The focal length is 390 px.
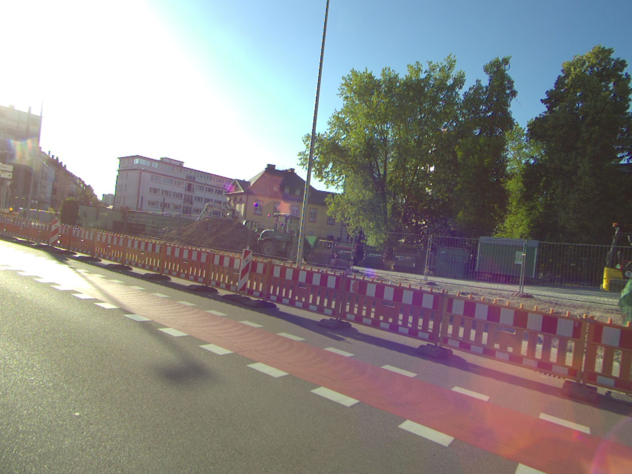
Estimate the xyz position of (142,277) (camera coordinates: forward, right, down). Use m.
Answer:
(11.69, -5.25, 1.18)

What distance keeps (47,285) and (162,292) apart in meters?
2.37

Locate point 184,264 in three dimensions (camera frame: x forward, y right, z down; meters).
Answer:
(16.26, -5.55, 1.13)

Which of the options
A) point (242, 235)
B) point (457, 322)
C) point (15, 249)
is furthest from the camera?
point (242, 235)

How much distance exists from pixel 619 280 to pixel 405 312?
8782 millimetres

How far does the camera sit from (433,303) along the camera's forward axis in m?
7.27

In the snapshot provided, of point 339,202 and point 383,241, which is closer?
point 339,202

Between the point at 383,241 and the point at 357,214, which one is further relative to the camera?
the point at 383,241

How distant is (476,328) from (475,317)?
10.1ft

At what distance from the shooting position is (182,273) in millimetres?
13843

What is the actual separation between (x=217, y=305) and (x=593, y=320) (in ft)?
31.5

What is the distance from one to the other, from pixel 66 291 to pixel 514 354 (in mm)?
9098

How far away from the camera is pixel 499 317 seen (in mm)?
6542

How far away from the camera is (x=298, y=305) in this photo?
9004 millimetres

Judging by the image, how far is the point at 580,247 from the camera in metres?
28.6

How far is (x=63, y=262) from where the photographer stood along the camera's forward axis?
12891mm

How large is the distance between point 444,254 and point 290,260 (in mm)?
14215

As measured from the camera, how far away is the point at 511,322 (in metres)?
6.41

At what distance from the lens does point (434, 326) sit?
9270mm

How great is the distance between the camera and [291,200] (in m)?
73.6

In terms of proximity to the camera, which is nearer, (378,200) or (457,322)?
(457,322)

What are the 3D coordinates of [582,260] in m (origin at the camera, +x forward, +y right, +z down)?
(27.65, 18.64, 1.62)

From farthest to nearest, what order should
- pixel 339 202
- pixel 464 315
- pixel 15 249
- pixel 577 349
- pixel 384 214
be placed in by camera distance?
1. pixel 384 214
2. pixel 339 202
3. pixel 15 249
4. pixel 577 349
5. pixel 464 315
